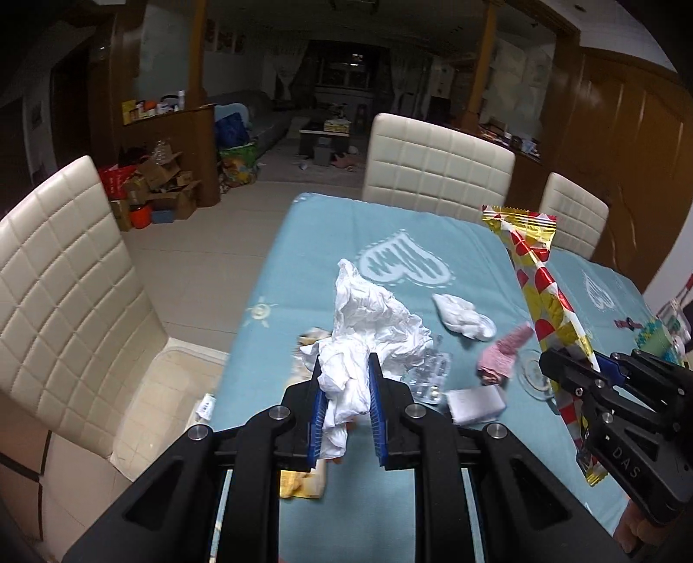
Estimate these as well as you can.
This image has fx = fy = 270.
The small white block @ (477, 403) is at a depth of 22.8cm.
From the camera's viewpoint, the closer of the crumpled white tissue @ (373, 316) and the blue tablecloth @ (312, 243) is the crumpled white tissue.
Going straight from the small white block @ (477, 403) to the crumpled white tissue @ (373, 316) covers 18.6cm.
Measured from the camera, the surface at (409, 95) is 419.4cm away.
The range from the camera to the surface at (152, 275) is 134.9cm.
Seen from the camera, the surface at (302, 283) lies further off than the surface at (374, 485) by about 16.8cm.
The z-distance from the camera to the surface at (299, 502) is 17.3cm.
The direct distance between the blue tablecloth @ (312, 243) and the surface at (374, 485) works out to 35.9cm.
